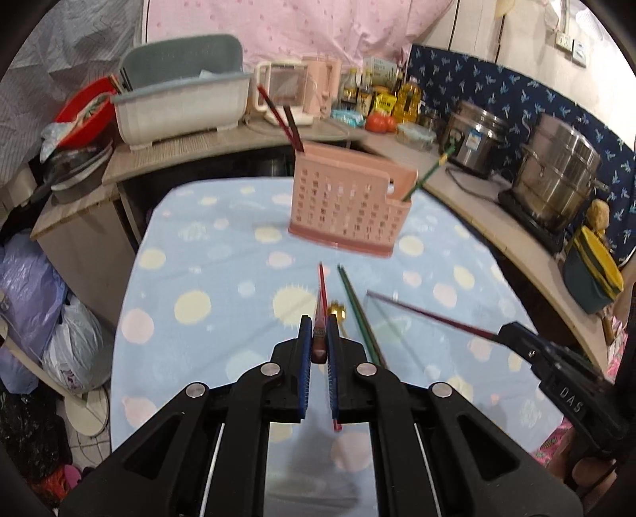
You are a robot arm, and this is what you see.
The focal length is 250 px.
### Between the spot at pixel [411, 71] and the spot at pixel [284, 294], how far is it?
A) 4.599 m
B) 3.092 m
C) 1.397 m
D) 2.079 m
C

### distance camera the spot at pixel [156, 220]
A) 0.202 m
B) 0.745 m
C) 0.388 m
C

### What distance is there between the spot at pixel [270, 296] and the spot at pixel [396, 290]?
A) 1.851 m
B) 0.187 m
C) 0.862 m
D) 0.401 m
B

